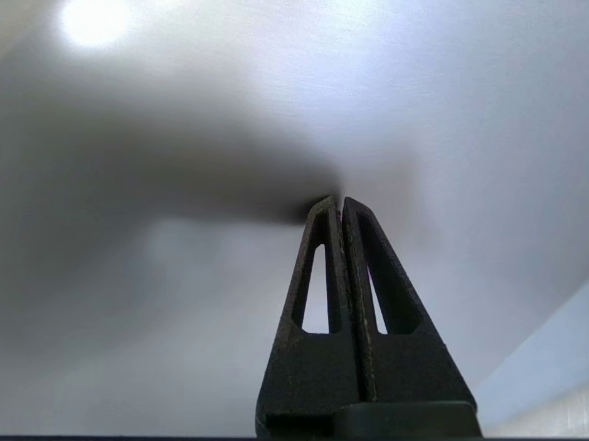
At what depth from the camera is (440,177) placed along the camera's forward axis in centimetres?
29.4

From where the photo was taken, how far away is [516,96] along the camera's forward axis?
26.3cm

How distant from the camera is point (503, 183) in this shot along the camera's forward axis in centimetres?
32.0

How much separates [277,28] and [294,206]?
0.376 feet

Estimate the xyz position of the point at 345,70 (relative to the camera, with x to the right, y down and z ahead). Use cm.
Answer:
(2.8, -8.1, 21.9)

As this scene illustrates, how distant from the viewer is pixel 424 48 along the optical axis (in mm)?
222

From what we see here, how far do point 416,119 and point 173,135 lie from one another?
14.6 cm

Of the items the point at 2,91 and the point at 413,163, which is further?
the point at 413,163

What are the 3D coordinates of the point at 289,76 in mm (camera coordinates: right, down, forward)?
(-3, -75, 212)

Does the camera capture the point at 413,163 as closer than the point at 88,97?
No

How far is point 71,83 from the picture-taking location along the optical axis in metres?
0.186

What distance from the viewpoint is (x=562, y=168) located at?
327 mm

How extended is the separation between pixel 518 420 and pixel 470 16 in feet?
3.349

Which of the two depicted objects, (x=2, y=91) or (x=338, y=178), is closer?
(x=2, y=91)

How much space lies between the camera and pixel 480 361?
57.0 centimetres

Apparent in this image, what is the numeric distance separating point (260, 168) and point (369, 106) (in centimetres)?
7.4

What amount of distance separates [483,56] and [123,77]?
19.7 cm

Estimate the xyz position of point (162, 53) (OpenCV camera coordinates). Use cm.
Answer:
(-6.0, -7.6, 18.7)

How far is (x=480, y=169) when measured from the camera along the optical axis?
0.985ft

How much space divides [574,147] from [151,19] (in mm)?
315

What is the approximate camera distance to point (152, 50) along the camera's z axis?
0.607ft
